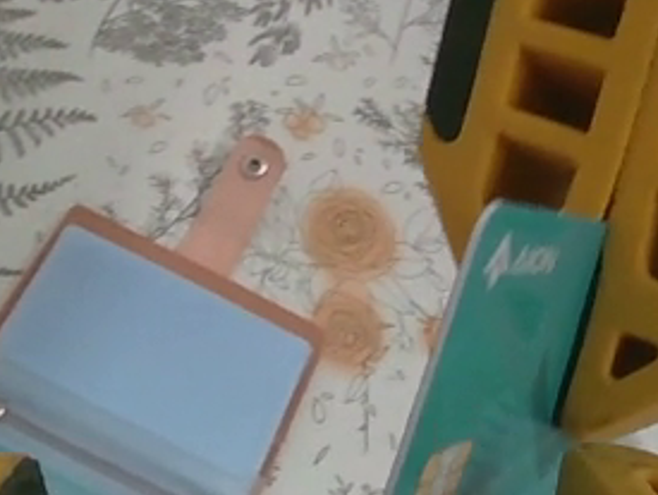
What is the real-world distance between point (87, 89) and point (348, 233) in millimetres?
119

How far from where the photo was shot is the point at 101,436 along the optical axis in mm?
298

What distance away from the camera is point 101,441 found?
297mm

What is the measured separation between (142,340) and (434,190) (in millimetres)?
210

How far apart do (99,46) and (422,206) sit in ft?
0.489

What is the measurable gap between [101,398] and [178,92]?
5.43 inches

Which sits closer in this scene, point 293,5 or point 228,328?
point 228,328

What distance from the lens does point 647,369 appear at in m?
0.109

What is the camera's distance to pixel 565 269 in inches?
3.96

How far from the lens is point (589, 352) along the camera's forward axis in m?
0.112

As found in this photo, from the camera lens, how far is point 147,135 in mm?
368

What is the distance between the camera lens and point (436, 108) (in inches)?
4.65

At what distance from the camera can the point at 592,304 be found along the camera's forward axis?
4.42 inches

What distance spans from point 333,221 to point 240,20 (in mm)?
105

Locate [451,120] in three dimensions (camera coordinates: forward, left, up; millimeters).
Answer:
(117, -15, 16)

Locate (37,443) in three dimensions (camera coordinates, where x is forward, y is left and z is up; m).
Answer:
(0.290, 0.089, -0.059)

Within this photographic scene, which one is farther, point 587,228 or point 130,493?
point 130,493

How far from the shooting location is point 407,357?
13.99 inches

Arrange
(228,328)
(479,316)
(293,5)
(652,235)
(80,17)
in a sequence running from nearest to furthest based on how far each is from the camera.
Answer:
1. (479,316)
2. (652,235)
3. (228,328)
4. (80,17)
5. (293,5)

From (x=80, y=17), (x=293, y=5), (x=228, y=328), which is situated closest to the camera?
(x=228, y=328)

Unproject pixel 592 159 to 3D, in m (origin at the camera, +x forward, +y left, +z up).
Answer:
(0.108, -0.030, 0.010)

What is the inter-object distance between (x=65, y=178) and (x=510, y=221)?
0.956ft

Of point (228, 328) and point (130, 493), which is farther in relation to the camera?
point (228, 328)
